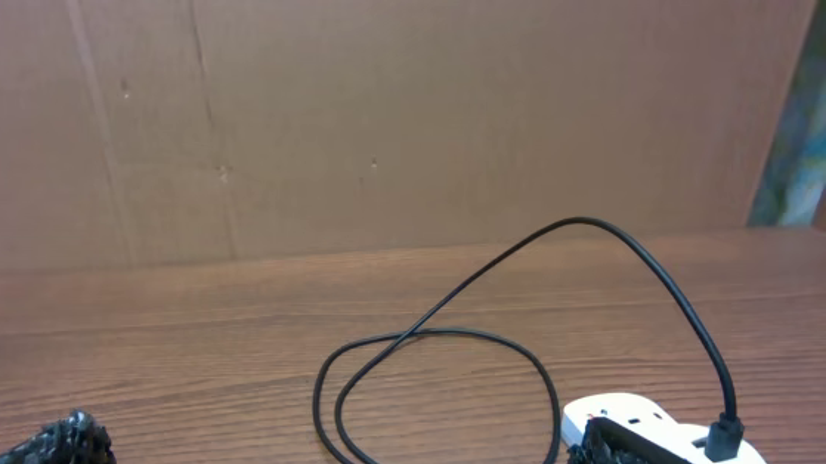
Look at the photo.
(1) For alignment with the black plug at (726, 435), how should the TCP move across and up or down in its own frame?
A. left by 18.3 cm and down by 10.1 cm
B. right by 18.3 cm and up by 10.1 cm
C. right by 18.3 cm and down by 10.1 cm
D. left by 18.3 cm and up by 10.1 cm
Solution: C
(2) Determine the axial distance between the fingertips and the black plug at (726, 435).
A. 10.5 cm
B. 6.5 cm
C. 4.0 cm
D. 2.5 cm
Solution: A
